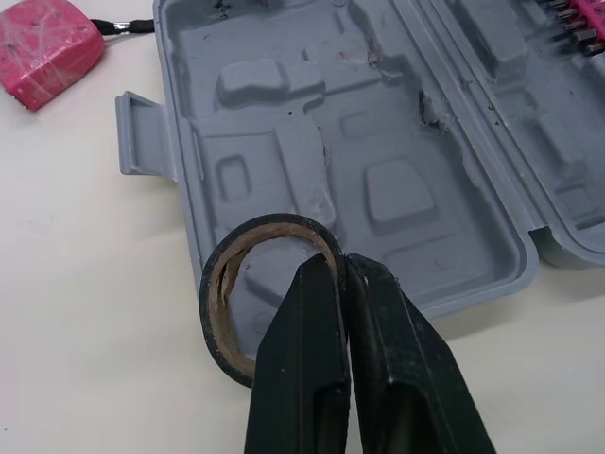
From the camera, how far is point <55, 116>?
About 19 centimetres from the camera.
From the camera, how far is point <419, 281>?
About 14 centimetres from the camera.
From the camera, how far is point <21, 99>?
About 19 centimetres from the camera.
